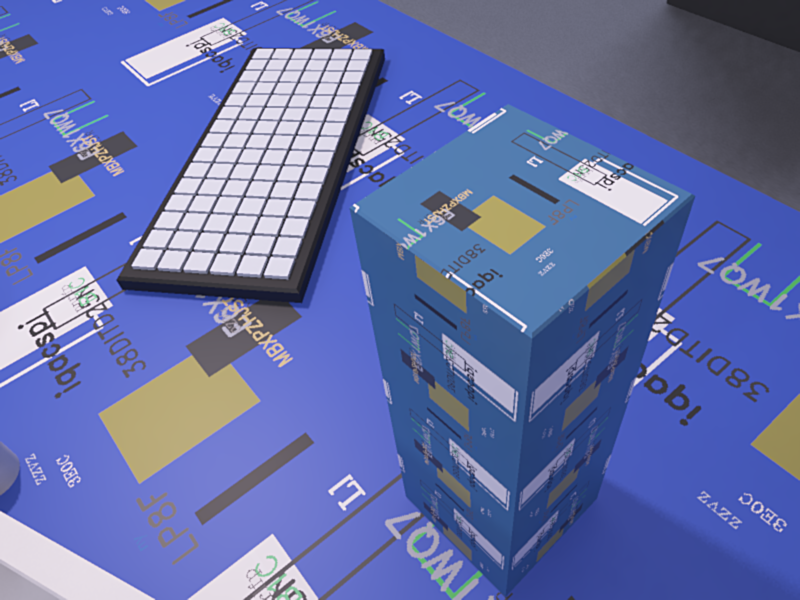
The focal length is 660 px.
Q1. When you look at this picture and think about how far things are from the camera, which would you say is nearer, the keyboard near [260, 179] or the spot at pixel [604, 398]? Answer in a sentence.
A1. The nearer one is the spot at pixel [604, 398].

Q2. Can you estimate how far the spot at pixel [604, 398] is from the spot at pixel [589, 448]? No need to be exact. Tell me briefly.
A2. Roughly 4 cm.

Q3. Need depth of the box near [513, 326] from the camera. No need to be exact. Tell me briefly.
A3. About 16 cm.

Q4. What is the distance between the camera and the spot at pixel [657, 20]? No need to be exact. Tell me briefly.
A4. Roughly 192 cm from the viewpoint.

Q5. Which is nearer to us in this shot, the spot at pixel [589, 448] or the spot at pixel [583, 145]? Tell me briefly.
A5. the spot at pixel [583, 145]

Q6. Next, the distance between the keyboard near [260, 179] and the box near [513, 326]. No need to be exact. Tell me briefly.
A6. Roughly 38 cm in a straight line.

